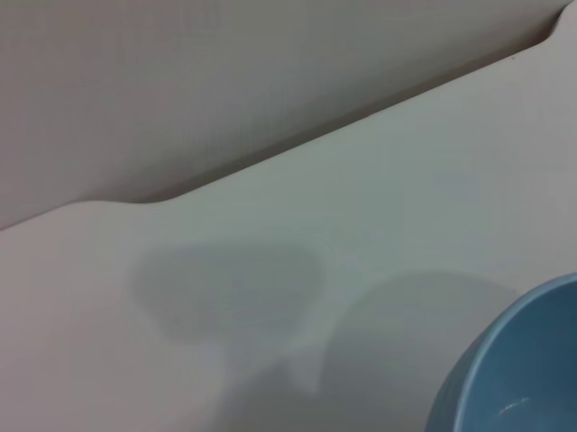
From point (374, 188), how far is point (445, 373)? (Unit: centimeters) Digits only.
12.2
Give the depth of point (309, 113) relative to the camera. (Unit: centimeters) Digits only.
39.2
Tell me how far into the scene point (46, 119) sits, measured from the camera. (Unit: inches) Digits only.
11.0
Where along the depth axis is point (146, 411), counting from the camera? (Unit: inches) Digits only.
11.2
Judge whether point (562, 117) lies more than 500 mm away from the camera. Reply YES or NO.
NO
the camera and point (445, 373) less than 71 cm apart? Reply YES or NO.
YES
